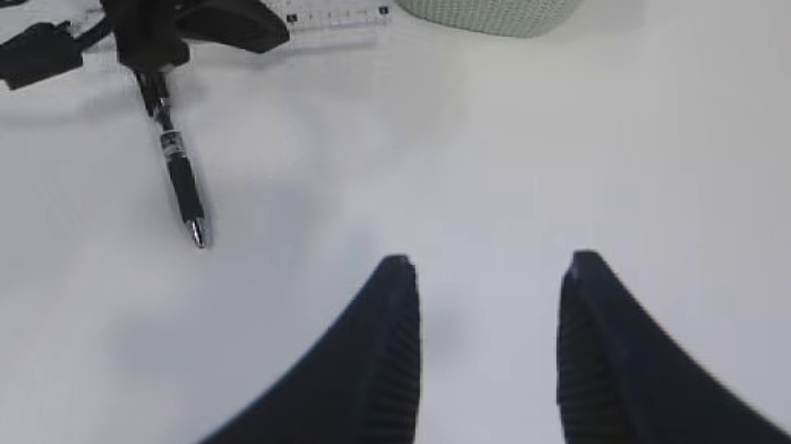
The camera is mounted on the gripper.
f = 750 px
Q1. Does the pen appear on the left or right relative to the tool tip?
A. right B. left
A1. B. left

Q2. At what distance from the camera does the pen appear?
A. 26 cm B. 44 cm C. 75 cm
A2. B. 44 cm

